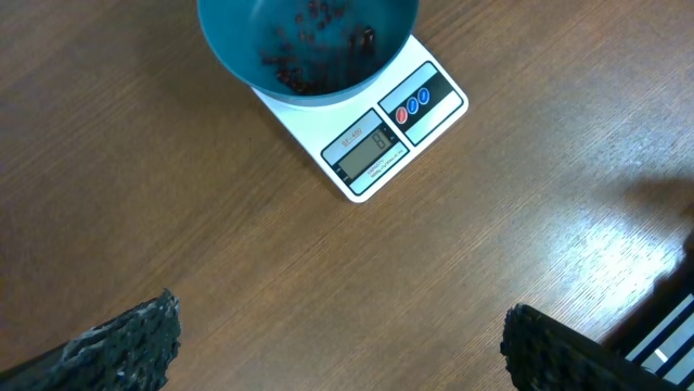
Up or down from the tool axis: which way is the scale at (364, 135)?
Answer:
down
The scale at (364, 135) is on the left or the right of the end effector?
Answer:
right
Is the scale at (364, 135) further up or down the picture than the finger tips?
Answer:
up
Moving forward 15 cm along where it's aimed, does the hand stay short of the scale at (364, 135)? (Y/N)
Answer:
Y
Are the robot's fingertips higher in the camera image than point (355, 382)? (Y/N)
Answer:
Y
